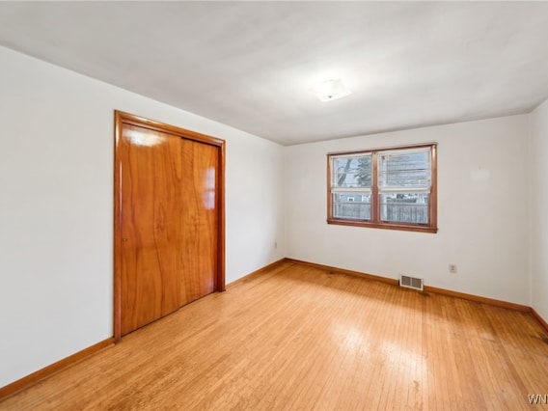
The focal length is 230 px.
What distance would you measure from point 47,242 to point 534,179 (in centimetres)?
485

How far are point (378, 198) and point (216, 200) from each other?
257 centimetres

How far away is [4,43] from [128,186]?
3.95ft

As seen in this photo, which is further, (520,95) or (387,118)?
(387,118)

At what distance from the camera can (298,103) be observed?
8.22 feet

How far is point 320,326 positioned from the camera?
2.45 metres

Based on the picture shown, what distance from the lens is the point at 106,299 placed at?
83.9 inches

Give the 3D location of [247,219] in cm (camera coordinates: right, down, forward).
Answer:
(-43, 23, 378)

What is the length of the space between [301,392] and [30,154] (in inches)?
102

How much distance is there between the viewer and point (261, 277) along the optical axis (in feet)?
12.8

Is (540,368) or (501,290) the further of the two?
(501,290)

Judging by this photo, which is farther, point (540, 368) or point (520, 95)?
point (520, 95)

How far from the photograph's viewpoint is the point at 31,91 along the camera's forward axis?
170 centimetres

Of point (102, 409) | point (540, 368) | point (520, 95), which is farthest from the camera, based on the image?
point (520, 95)

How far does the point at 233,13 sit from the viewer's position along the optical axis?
4.09ft

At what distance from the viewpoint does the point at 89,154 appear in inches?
78.6

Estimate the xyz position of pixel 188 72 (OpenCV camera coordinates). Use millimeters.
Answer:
(-694, -1083, 1893)

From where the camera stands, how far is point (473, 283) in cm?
303

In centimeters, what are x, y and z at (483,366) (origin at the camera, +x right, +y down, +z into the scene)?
(171, 130, 185)

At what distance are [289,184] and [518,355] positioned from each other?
367cm

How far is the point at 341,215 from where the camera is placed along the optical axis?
13.7ft

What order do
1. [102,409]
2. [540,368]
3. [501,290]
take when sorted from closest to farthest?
[102,409] → [540,368] → [501,290]

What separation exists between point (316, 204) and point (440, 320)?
2.48 meters
